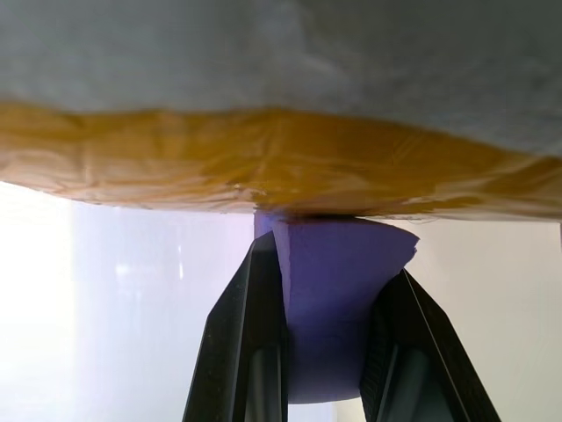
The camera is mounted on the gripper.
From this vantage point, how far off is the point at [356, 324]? About 70 mm
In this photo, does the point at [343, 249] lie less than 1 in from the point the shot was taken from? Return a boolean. False
